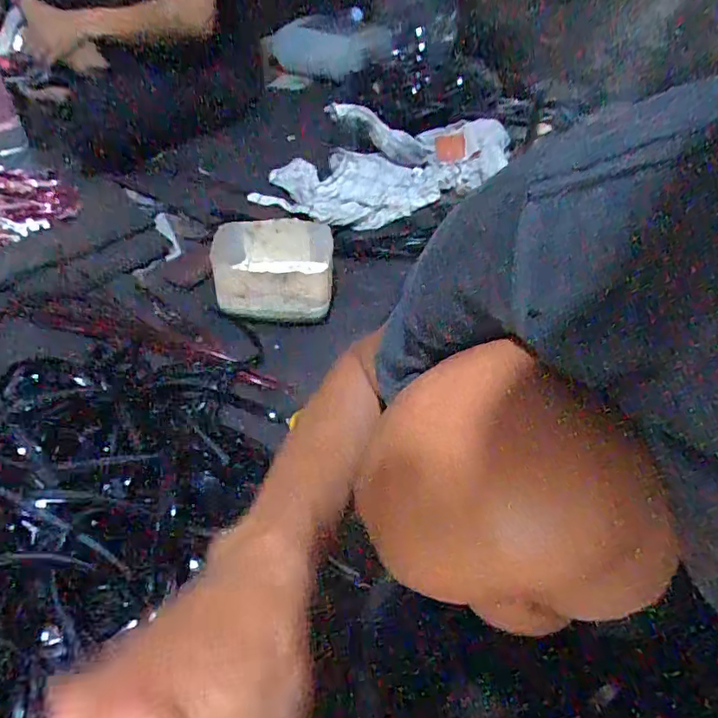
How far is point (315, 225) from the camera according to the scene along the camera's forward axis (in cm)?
87.7

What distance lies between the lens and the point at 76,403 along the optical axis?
56.7 centimetres

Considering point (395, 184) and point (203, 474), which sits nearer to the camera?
point (203, 474)

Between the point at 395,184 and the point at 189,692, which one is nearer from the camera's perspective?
the point at 189,692

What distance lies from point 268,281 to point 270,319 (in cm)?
6.3

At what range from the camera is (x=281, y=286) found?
76.7 centimetres

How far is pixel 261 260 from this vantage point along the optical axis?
2.884 ft

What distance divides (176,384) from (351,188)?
51.8 cm

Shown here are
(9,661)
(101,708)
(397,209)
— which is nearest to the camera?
(101,708)

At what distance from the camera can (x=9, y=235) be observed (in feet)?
2.993

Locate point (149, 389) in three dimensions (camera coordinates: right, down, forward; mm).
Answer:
(-247, 35, 636)

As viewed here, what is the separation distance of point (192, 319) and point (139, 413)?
0.627ft

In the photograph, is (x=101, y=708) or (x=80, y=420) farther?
(x=80, y=420)

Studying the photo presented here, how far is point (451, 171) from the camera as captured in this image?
100.4 centimetres

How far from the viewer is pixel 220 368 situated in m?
0.725

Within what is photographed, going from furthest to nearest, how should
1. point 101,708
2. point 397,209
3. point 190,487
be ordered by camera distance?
point 397,209 → point 190,487 → point 101,708

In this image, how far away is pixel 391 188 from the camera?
1001mm

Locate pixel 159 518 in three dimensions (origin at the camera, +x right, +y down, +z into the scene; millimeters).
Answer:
(-210, 167, 572)

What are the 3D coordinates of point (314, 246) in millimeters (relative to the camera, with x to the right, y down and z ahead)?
(-73, -187, 882)

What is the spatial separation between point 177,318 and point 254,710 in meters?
0.633

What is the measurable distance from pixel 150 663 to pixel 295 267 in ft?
2.490

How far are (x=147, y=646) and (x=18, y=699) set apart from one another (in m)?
0.415

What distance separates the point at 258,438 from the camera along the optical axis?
66.8cm
